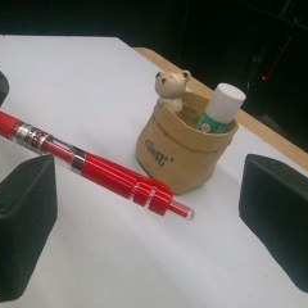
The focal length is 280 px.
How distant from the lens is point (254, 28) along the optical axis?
1.413 m

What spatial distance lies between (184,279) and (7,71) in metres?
0.347

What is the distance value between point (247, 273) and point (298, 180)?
0.178m

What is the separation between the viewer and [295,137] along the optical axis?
183.2 centimetres

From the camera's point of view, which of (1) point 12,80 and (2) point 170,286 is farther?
(1) point 12,80

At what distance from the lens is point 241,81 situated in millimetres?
1903

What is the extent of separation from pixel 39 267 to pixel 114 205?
8.4 centimetres

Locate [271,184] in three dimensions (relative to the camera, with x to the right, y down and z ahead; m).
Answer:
(0.035, 0.009, 0.089)

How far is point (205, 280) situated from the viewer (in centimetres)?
21.8

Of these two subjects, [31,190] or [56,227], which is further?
[56,227]

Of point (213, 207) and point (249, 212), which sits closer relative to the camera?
point (249, 212)

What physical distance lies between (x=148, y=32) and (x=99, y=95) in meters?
1.149

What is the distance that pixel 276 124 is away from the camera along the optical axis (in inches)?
79.33

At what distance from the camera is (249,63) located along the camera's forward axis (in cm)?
185.2

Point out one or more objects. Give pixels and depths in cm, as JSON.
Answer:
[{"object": "little bottle", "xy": [217, 105], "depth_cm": 24.6}, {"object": "small tan pouch", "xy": [181, 150], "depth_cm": 25.1}, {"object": "toy bear", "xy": [171, 88], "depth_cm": 24.7}]

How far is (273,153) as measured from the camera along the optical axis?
41.2cm

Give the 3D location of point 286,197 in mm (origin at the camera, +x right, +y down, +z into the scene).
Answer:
(37, 12, 83)

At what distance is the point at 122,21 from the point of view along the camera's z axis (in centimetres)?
130.1
